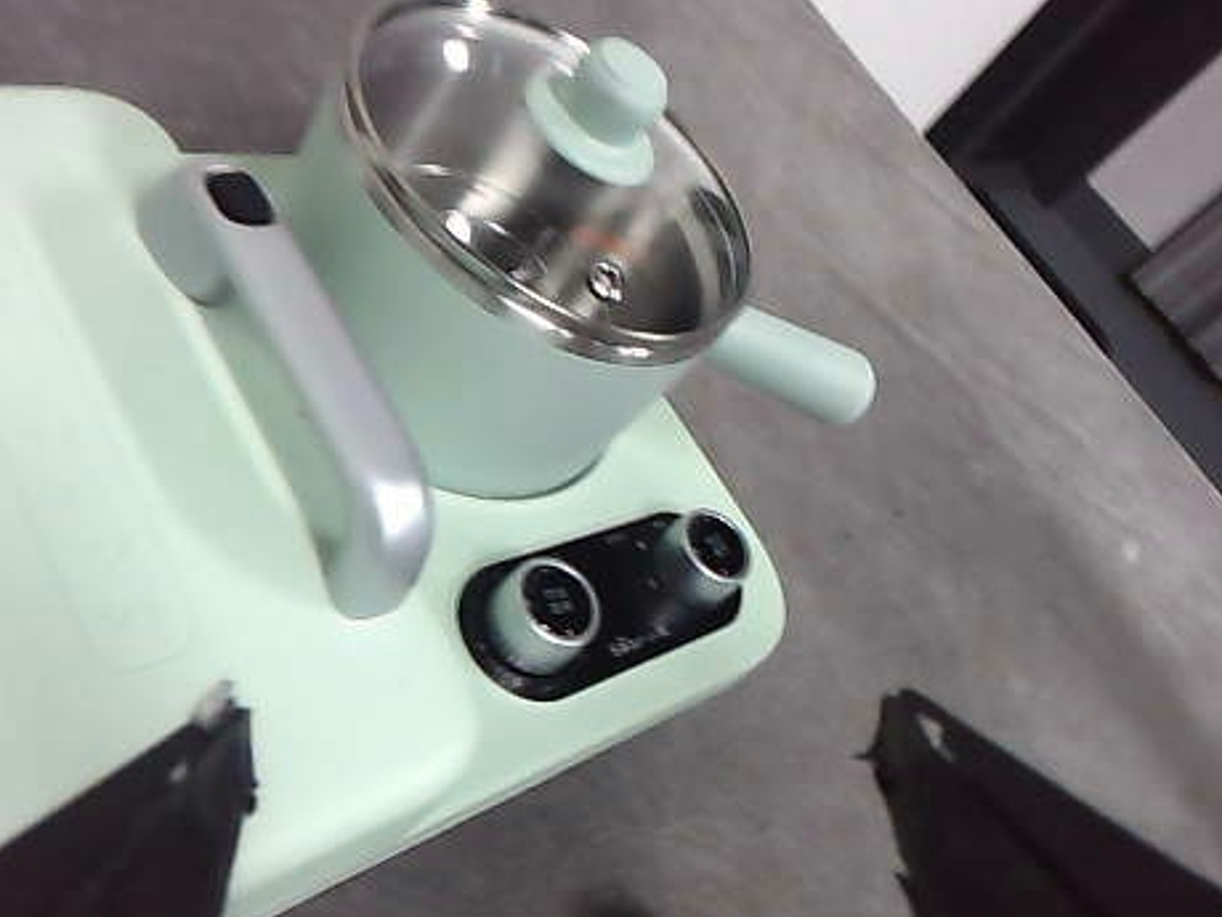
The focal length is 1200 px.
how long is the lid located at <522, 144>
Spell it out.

fifteen centimetres

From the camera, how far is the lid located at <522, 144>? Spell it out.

thirty-nine centimetres

